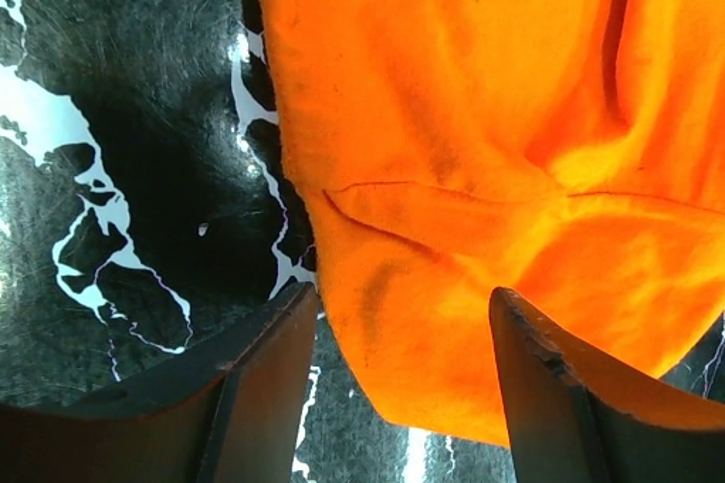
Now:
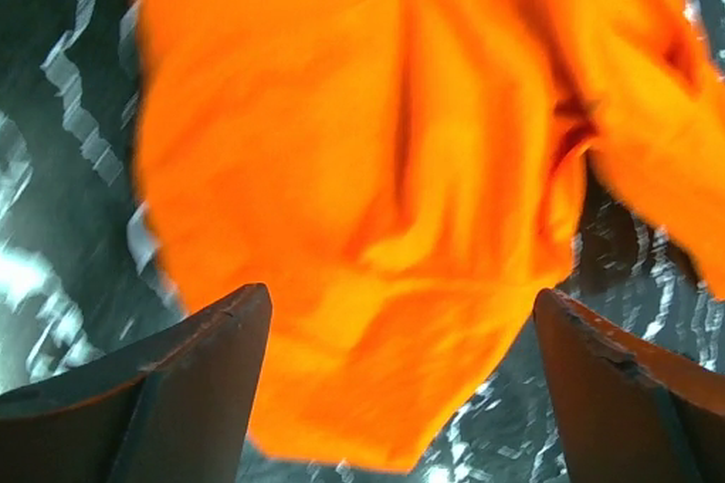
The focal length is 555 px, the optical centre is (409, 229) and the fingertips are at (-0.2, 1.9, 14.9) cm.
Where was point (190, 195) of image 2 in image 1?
[336, 27]
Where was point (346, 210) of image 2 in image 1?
[537, 97]
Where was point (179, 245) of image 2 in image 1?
[311, 104]
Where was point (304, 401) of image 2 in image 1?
[447, 357]
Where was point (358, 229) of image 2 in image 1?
[546, 129]
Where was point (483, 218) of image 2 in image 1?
out of view
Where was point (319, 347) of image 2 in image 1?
[471, 284]
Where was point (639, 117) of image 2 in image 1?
out of view
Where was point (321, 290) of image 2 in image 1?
[487, 204]
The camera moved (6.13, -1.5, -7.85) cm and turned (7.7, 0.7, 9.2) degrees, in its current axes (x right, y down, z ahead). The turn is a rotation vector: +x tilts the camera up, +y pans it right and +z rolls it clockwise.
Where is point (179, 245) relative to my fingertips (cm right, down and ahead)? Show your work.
Same point in image 1: (311, 104)
Lens distortion: small
With the camera's turn undone = (311, 104) rotated by (-7.7, -0.7, -9.2) degrees = (293, 197)
Parallax in x = 293 - 179 = 114 px
Pixels from centre = 293 - 409 = -116 px
Depth = (focal length * move right - pixels from centre * move ahead) / parallax = (555 * 6.13 - (-116) * (-7.85)) / 114 = (3402.15 - 910.6) / 114 = 2491.55 / 114 = 21.9 cm
Right of the camera = (x - centre x) * depth / focal length = (179 - 409) * 21.9 / 555 = -9.1 cm
Down from the camera = (y - centre y) * depth / focal length = (245 - 229) * 21.9 / 555 = 0.6 cm
From the fingertips = (right, down, depth) - fingertips = (-9.1, 0.6, 21.9) - (-0.2, 1.9, 14.9) = (-8.9, -1.3, 7.0) cm
Between the fingers? no
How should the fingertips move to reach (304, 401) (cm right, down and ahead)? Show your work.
Same point in image 1: (447, 357)
Lens distortion: small
With the camera's turn undone = (447, 357) rotated by (-7.7, -0.7, -9.2) degrees = (469, 430)
Parallax in x = 469 - 304 = 165 px
Pixels from centre = 469 - 409 = 60 px
Depth = (focal length * move right - pixels from centre * move ahead) / parallax = (555 * 6.13 - 60 * (-7.85)) / 165 = (3402.15 - (-471)) / 165 = 3873.15 / 165 = 23.5 cm
Right of the camera = (x - centre x) * depth / focal length = (304 - 409) * 23.5 / 555 = -4.4 cm
Down from the camera = (y - centre y) * depth / focal length = (401 - 229) * 23.5 / 555 = 7.3 cm
From the fingertips = (right, down, depth) - fingertips = (-4.4, 7.3, 23.5) - (-0.2, 1.9, 14.9) = (-4.2, 5.4, 8.6) cm
Between the fingers? no
